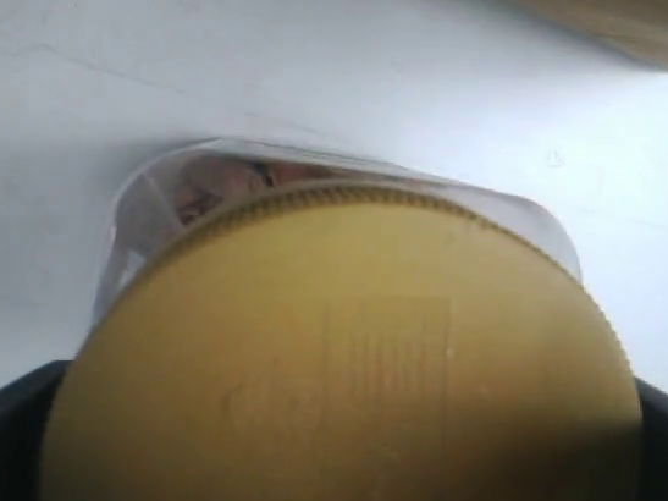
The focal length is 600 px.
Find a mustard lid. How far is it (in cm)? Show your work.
Pixel: (341, 368)
Endpoints: (59, 391), (634, 391)
Apparent size = 634 - 59 = 575 px
Physical size: about 7.6 cm
Depth = focal length * physical size / apparent size = 600 * 7.6 / 575 = 7.9 cm
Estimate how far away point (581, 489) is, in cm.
8.4
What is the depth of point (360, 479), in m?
0.080
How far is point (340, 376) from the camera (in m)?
0.077
